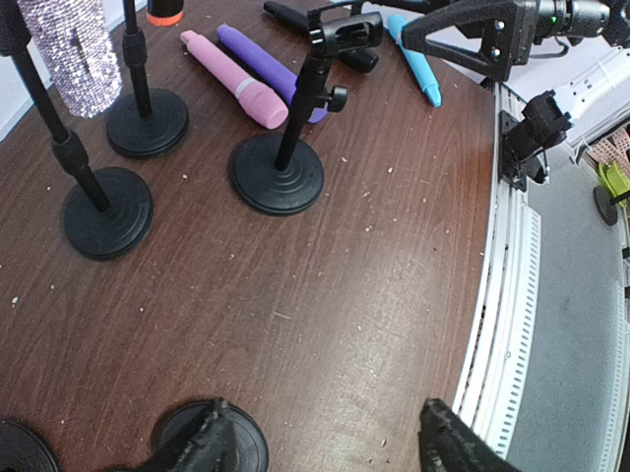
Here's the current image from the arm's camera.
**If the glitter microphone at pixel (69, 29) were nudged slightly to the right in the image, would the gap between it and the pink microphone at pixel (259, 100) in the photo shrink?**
yes

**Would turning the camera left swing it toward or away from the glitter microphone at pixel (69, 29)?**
toward

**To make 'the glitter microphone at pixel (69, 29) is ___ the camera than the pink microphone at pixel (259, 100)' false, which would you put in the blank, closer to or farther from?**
farther from

